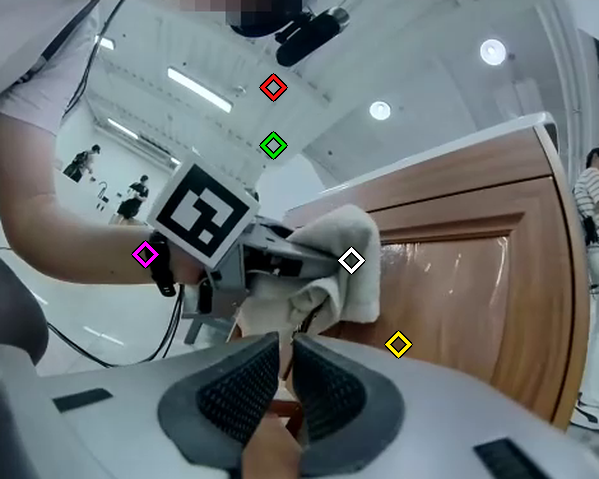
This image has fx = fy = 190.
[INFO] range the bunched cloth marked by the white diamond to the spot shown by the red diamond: 3.39 meters
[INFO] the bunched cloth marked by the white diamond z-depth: 0.22 meters
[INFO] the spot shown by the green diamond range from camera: 3.98 meters
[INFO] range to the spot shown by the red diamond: 2.52 meters
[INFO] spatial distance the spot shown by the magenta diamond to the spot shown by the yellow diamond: 0.27 meters
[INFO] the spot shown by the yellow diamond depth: 0.17 meters
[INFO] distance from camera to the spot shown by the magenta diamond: 0.15 meters
